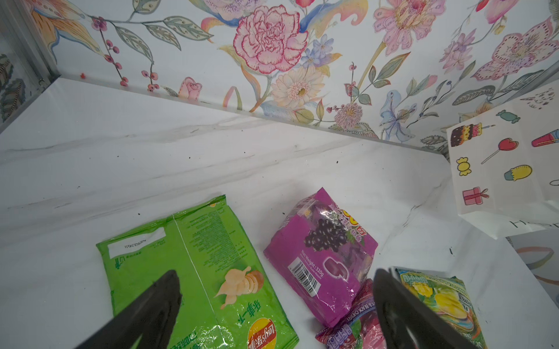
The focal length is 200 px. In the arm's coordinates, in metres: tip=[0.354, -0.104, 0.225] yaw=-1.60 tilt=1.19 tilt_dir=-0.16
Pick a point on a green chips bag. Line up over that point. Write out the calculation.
Green chips bag: at (231, 314)
Spot straight below the gripper: (227, 320)
Offset right in the image ≈ 0.005 m
Offset up in the image ≈ 0.005 m
Image right, in the arm's axes = (cos(yaw), sin(yaw)) = (cos(-1.60), sin(-1.60)) = (-0.029, -1.000)
Image up, in the arm's axes = (-sin(yaw), cos(yaw)) = (1.000, -0.029)
Move = offset right × image right + offset up × image up = 0.005 × (-0.029, -1.000) + 0.005 × (1.000, -0.029) = (0.005, -0.005) m
Goal = tip + move = (0.354, -0.104) + (0.005, -0.005) = (0.359, -0.109) m
Length of the move = √(0.005² + (-0.005)²) = 0.007 m
Lined up already (within 0.02 m)? 0.007 < 0.02, so yes
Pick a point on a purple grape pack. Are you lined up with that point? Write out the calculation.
Purple grape pack: at (321, 249)
Spot straight below the gripper: (227, 320)
Offset right in the image ≈ 0.116 m
Offset up in the image ≈ 0.078 m
Image right, in the arm's axes = (cos(yaw), sin(yaw)) = (cos(-1.60), sin(-1.60)) = (-0.029, -1.000)
Image up, in the arm's axes = (-sin(yaw), cos(yaw)) = (1.000, -0.029)
Move = offset right × image right + offset up × image up = 0.116 × (-0.029, -1.000) + 0.078 × (1.000, -0.029) = (0.075, -0.118) m
Goal = tip + move = (0.354, -0.104) + (0.075, -0.118) = (0.429, -0.222) m
Length of the move = √(0.075² + (-0.118)²) = 0.140 m
Lined up (within 0.02 m)? 0.140 ≥ 0.02, so no
